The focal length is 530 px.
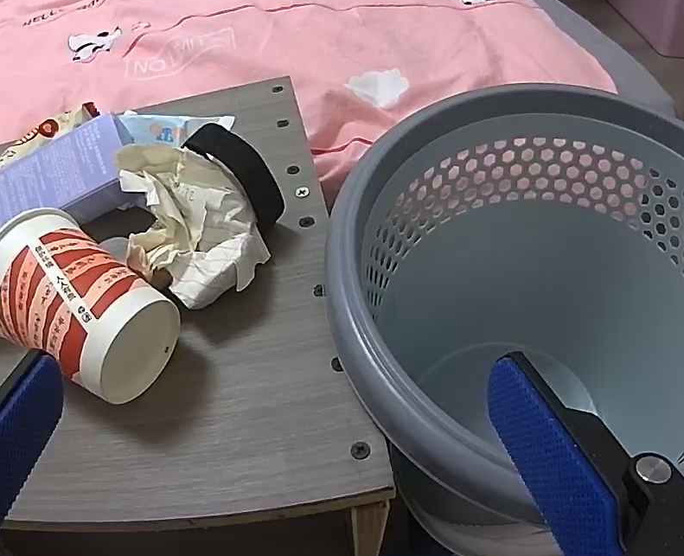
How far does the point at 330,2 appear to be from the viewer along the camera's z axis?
24.11 inches

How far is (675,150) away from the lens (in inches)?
11.25

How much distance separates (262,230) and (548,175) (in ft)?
0.69

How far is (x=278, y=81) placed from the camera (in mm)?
387

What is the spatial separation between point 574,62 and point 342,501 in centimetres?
56.8

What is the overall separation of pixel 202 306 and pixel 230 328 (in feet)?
0.07

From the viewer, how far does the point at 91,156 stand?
0.26 metres

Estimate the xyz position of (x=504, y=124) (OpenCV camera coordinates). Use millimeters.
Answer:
(107, -96, 323)

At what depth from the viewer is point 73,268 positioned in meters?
0.20

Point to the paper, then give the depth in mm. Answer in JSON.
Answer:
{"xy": [198, 223], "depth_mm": 247}

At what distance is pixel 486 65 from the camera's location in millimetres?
532

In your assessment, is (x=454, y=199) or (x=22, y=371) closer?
(x=22, y=371)

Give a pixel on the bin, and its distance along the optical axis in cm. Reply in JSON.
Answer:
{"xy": [571, 284], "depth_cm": 40.2}

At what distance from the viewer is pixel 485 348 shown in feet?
1.49

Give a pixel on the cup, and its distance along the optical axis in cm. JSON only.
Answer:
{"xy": [76, 303], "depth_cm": 19.4}

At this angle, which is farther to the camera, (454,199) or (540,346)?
(540,346)

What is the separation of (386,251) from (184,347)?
0.441 ft

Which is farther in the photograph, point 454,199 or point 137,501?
point 454,199

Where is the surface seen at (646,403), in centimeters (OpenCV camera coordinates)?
(22.7, 9.9, 34.1)

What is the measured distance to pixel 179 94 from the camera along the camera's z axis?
514mm
